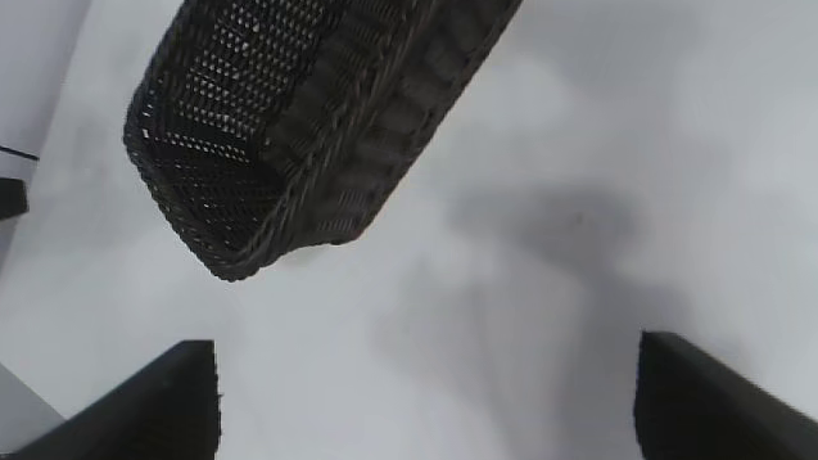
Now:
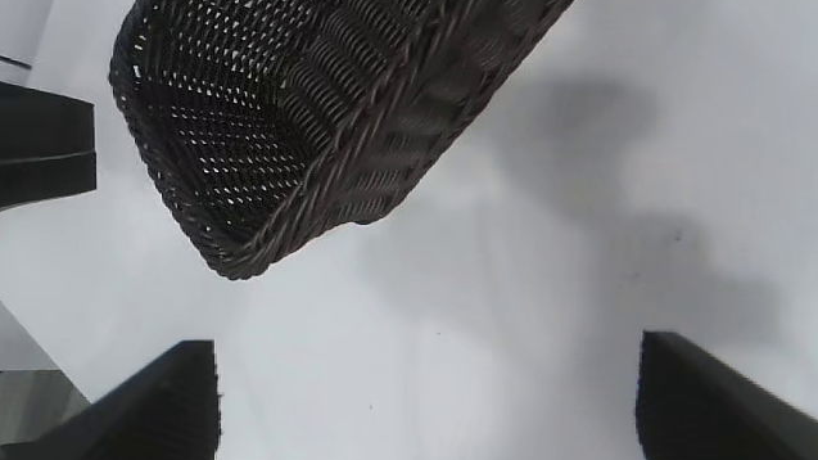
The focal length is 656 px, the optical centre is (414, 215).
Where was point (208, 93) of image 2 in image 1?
[205, 149]
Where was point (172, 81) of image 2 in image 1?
[175, 140]
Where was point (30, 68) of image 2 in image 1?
[36, 159]
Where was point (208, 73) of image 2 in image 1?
[204, 134]
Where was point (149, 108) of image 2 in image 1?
[157, 161]
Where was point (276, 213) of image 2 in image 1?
[265, 223]
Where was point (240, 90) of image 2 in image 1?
[231, 147]
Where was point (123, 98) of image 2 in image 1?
[136, 153]
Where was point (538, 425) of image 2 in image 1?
[487, 383]
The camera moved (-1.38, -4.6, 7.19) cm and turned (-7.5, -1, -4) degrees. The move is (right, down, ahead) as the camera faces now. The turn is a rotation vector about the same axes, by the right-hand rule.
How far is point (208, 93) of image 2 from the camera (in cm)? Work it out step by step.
Same point in image 1: (205, 149)
Lens distortion: small
Corrected for the turn = (205, 149) rotated by (7.5, 1, 4) degrees = (221, 47)
Parallax in y = 47 - 93 = -46 px
Pixels from centre = 47 - 215 = -168 px
Depth = (focal length · move down - pixels from centre · move ahead) / parallax = (656 · (-4.6) - (-168) · 7.19) / (-46) = (-3017.6 - (-1207.92)) / (-46) = -1809.68 / (-46) = 39.3 cm
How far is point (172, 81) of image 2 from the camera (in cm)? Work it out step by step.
Same point in image 1: (175, 140)
Lens distortion: small
Corrected for the turn = (175, 140) rotated by (7.5, 1, 4) degrees = (191, 35)
Parallax in y = 35 - 81 = -46 px
Pixels from centre = 35 - 215 = -180 px
Depth = (focal length · move down - pixels from centre · move ahead) / parallax = (656 · (-4.6) - (-180) · 7.19) / (-46) = (-3017.6 - (-1294.2)) / (-46) = -1723.4 / (-46) = 37.5 cm
